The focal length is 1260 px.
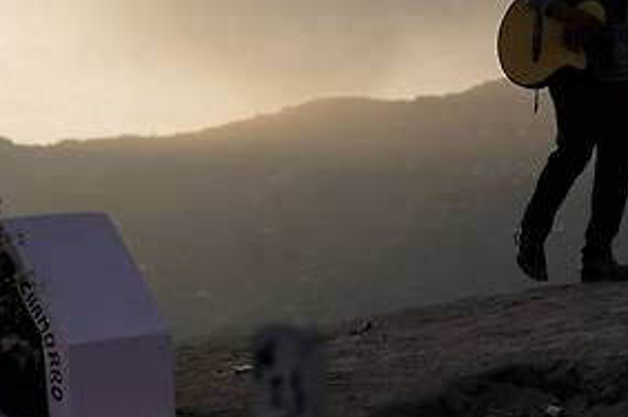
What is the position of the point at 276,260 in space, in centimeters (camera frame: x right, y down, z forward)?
(-238, 330, 8010)

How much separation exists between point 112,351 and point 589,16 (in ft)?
12.0

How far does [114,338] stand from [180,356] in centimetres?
292

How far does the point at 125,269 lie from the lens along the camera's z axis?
731 cm

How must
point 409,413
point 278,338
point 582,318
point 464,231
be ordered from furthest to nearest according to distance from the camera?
point 464,231, point 582,318, point 409,413, point 278,338

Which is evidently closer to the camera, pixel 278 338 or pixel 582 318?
pixel 278 338

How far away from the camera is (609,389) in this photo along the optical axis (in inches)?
239

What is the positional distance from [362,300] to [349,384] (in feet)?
199

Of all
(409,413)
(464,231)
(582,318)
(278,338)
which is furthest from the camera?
(464,231)

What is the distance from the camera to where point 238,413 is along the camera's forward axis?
712 cm

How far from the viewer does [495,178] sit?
3035 inches

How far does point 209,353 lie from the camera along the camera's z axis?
31.7 ft

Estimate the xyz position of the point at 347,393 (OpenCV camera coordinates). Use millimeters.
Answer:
(178, 981, 6697)

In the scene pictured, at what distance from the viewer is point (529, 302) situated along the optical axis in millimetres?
8469

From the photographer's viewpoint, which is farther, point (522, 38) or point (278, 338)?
point (522, 38)

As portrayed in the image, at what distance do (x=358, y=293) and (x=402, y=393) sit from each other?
6216 centimetres

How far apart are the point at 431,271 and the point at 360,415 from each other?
2412 inches

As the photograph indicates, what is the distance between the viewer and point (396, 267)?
232 ft

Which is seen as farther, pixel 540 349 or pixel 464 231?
pixel 464 231

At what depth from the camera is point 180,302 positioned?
78.4 m

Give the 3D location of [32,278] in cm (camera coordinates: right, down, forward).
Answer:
(-156, 38, 703)

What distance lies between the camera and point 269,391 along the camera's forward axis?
2092 millimetres

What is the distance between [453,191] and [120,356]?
71.4 meters
